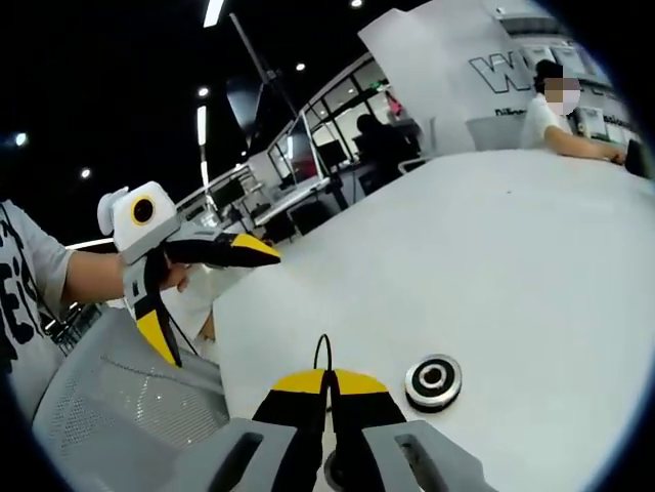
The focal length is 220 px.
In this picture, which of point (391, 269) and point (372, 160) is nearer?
point (391, 269)

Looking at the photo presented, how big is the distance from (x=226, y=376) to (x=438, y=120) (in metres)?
2.418

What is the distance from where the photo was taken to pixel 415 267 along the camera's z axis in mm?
273

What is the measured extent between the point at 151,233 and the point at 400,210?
0.466 m

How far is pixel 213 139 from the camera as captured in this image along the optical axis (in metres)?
2.951

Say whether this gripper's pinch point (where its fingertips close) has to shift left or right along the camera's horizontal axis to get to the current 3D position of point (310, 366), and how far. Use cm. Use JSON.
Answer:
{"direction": "left", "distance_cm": 2.4}

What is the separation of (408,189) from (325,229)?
0.283 meters

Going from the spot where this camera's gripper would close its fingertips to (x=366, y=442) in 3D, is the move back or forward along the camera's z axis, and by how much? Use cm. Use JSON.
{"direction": "back", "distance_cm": 8.1}

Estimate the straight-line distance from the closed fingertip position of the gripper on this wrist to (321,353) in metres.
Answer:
0.096

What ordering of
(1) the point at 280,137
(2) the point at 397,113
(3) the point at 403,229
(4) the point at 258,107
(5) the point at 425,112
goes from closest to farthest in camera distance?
(3) the point at 403,229
(4) the point at 258,107
(5) the point at 425,112
(2) the point at 397,113
(1) the point at 280,137

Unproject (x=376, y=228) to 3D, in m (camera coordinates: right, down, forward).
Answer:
(0.096, -0.067, 0.441)

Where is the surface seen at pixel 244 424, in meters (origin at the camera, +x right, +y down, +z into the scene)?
(-0.026, 0.050, 0.048)

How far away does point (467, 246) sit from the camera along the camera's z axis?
0.836 ft

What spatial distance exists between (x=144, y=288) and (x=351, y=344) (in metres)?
0.204

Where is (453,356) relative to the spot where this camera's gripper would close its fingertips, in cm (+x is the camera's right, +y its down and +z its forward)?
(9.7, 1.7, 1.9)

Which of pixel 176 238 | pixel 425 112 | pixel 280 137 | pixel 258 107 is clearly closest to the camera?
pixel 176 238

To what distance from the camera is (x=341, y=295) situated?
0.953 feet

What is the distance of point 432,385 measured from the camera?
0.379 ft

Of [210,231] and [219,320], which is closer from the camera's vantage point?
[210,231]

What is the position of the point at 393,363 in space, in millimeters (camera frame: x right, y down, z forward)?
(55, 89, 167)

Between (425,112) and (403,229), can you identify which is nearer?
(403,229)

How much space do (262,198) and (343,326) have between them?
430.2cm

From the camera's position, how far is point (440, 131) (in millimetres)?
1690

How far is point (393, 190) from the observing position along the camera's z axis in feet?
2.170

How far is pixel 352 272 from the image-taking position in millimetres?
332

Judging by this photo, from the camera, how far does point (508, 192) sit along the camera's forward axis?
0.322m

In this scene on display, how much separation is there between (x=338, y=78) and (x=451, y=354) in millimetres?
3937
